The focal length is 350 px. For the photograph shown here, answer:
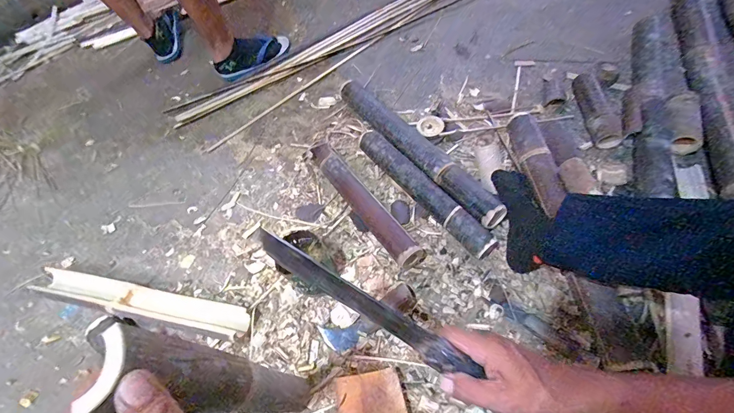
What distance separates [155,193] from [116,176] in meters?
0.16

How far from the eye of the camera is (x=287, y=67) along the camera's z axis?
116.0 centimetres

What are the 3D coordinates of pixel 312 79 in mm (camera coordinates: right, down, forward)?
(-182, -426, 1173)

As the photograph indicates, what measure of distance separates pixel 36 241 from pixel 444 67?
1.22m

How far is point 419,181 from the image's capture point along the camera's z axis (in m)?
0.81

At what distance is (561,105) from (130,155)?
1217 millimetres

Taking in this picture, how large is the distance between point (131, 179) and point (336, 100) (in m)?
0.62

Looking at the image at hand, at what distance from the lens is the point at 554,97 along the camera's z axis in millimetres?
960

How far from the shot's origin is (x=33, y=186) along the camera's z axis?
3.214ft

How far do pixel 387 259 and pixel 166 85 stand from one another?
96.1 centimetres

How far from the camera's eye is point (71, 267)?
0.82m

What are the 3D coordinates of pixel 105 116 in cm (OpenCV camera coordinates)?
(-83.2, -28.7, 111.4)

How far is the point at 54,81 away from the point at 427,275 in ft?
4.70

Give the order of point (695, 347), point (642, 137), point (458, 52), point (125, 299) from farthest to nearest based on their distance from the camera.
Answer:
point (458, 52) > point (642, 137) > point (125, 299) > point (695, 347)

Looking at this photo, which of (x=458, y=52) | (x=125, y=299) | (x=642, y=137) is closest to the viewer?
(x=125, y=299)

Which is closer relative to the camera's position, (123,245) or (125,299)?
(125,299)

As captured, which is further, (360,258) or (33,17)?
(33,17)

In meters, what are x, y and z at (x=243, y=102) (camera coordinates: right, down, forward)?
(-0.387, -0.327, 1.100)

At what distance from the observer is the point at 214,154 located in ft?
3.25

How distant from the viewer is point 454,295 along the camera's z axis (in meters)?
0.72

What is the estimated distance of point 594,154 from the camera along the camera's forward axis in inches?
34.04

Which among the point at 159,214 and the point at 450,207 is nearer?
the point at 450,207

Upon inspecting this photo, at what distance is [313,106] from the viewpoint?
3.522 feet
